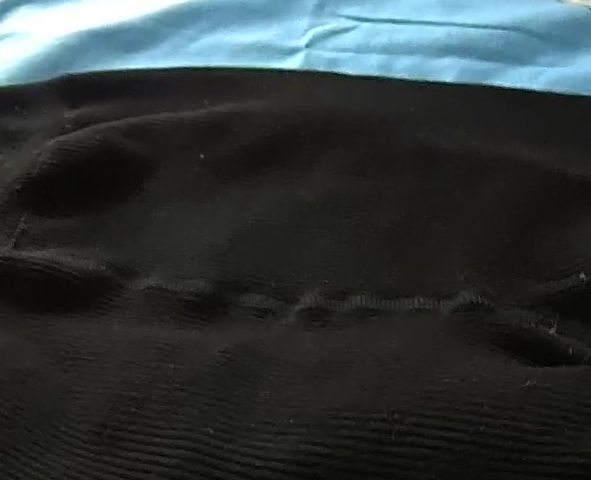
1. How far does the camera sit from the point at (x=138, y=115)?
(1) 0.291 m (2) 0.639 m (3) 1.400 m (4) 0.133 m
1
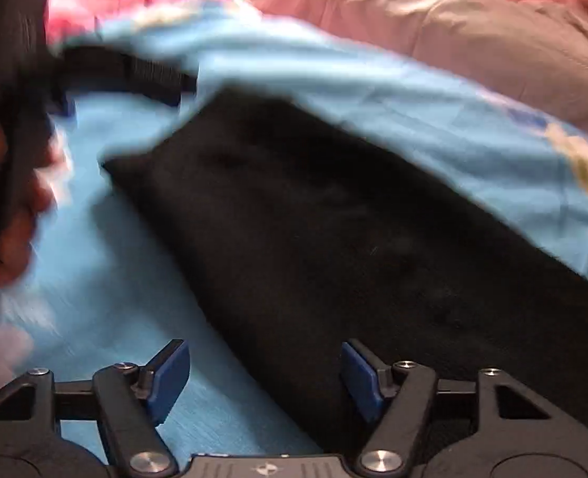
2. How far does the camera sit from the point at (x=74, y=305)?
(1) 0.184 m (2) 0.085 m (3) 0.862 m (4) 0.398 m
1
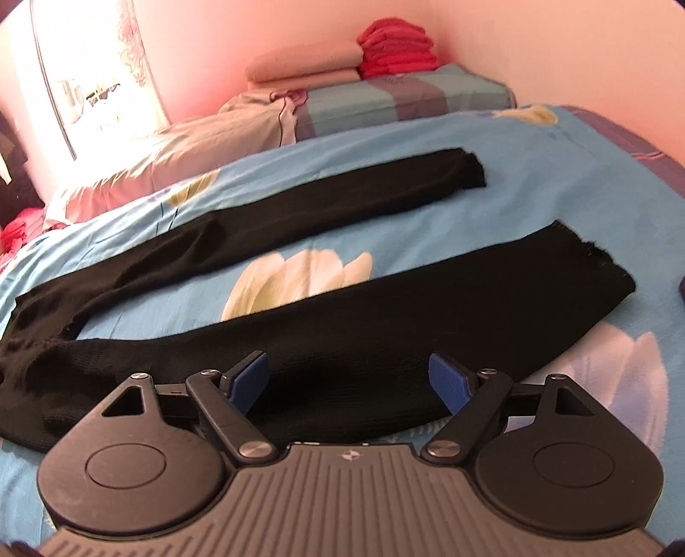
3. How far does the camera sit from the point at (x=357, y=489)?
(1) 0.024 m (2) 0.047 m
2
